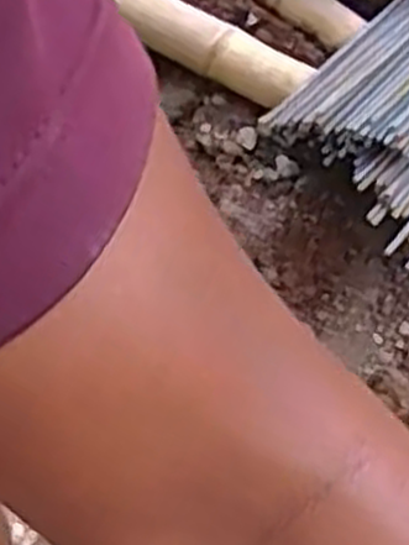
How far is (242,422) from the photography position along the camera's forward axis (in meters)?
0.207

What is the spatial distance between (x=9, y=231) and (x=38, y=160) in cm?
1.4

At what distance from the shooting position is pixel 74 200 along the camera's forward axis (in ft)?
0.602

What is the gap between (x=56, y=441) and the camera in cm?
19.9

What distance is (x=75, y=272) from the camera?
18.4cm

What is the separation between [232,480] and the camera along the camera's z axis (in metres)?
0.212

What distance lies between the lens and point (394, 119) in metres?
1.101

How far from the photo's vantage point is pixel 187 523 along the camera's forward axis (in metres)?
0.215

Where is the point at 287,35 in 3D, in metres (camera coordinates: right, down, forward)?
(0.104, -0.292, 1.235)

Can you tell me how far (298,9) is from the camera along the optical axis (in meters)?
1.257

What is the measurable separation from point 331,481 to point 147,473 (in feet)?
0.142

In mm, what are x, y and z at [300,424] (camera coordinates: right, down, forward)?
(21, 34, 217)

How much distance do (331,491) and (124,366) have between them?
0.060 metres

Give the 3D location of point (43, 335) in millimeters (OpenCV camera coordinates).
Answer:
(-29, 12, 183)

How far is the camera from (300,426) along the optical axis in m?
0.217
